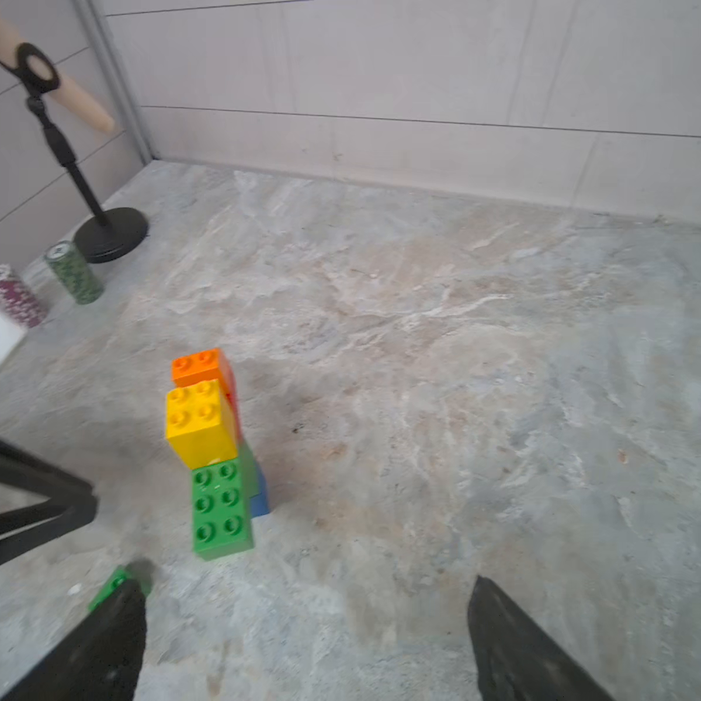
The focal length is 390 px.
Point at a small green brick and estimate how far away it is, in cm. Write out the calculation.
Location: (219, 495)
Endpoints: (193, 513), (249, 507)
Size in pixels = sqrt((249 - 193)**2 + (513 - 507)**2) = 56 px
Actual size ~ 3.4 cm
Distance from the camera = focal length * actual size / size in pixels = 390 * 3.4 / 56 = 23.7 cm
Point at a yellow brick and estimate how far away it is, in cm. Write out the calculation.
Location: (199, 415)
Endpoints: (189, 386), (210, 464)
Size in pixels = sqrt((210 - 189)**2 + (464 - 386)**2) = 81 px
Actual size ~ 4.7 cm
Distance from the camera = focal length * actual size / size in pixels = 390 * 4.7 / 81 = 22.6 cm
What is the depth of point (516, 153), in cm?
49.3
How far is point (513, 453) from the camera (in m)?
0.329
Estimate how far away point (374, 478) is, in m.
0.336
